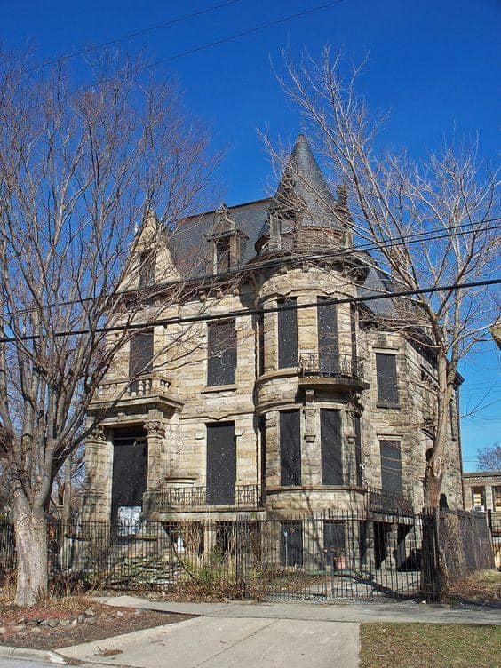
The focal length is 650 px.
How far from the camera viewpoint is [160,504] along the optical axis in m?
22.4

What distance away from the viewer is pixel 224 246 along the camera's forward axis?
26.1 m

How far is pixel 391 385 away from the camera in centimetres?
2614

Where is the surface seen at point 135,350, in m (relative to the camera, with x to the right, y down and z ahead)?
(-4.57, 0.65, 25.86)

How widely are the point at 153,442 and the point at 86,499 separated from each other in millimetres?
3546

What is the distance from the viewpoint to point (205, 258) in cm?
1622

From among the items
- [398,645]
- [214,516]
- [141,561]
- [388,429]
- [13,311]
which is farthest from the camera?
[388,429]

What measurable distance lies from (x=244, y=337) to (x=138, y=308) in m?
10.4

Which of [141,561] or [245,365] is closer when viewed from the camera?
[141,561]

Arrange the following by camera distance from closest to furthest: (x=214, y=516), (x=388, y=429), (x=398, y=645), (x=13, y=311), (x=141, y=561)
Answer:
1. (x=398, y=645)
2. (x=13, y=311)
3. (x=141, y=561)
4. (x=214, y=516)
5. (x=388, y=429)

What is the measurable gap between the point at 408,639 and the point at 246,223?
19.6 m

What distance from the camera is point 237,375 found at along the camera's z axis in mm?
24016

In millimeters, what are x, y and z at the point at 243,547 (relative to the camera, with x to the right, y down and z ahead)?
(-149, 4783, 14562)

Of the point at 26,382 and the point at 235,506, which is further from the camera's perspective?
the point at 235,506

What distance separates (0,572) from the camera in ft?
54.6

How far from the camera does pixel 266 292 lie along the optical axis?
23.2 m

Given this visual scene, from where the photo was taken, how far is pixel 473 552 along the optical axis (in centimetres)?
1819

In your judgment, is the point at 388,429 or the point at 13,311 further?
the point at 388,429

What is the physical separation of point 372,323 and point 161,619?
16.2 meters

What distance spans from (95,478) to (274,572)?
1037 cm

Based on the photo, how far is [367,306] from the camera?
2400cm

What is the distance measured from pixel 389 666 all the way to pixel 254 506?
42.6ft

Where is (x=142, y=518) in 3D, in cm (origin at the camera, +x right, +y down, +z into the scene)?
(-372, 634, 2239)
